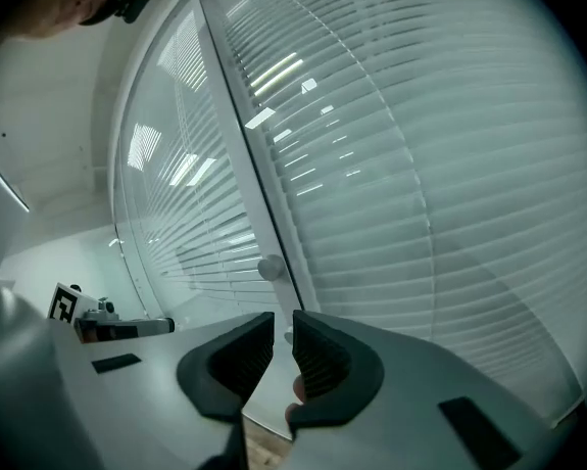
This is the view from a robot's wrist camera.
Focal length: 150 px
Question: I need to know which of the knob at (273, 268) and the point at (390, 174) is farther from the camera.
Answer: The knob at (273, 268) is further away.

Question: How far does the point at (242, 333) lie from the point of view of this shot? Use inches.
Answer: Close to 2.7 in.

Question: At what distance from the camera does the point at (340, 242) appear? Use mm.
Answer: 178 mm or so.

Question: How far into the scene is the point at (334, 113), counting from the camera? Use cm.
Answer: Looks like 14.7 cm.

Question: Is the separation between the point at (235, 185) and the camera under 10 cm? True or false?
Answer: false

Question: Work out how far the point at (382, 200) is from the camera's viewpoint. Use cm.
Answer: Close to 14.8 cm.

